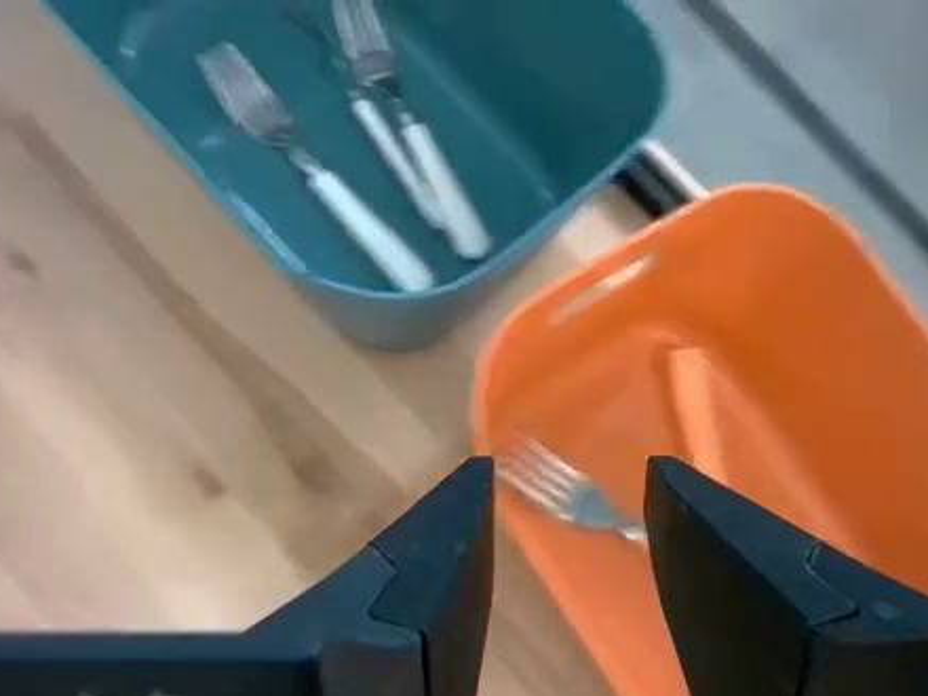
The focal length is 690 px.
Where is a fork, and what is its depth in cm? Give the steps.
Location: (555, 486)
Edge pixels: (506, 452), (634, 542)
Size in pixels = √((634 − 506)² + (542 − 452)²) = 156 px
Physical size ≈ 7.9 cm
Distance from the camera = focal length × physical size ÷ size in pixels = 690 × 7.9 ÷ 156 = 34.9 cm
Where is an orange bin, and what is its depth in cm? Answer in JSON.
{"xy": [817, 403], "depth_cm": 34.9}
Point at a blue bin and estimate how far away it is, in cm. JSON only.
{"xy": [532, 72], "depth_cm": 36.5}
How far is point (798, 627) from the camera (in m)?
0.064
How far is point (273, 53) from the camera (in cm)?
38.7
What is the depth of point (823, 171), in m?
1.563
